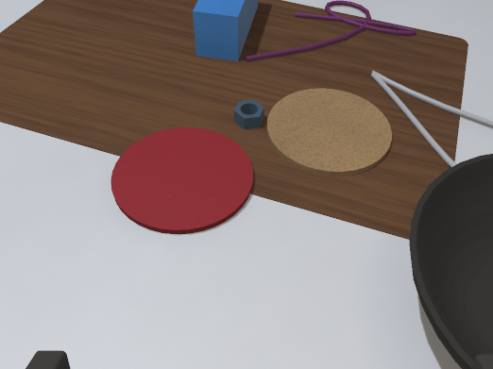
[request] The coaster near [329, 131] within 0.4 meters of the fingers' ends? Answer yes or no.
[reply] yes
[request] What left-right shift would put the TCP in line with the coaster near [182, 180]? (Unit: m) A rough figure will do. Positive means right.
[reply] -0.06
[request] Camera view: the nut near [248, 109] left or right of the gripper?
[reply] left
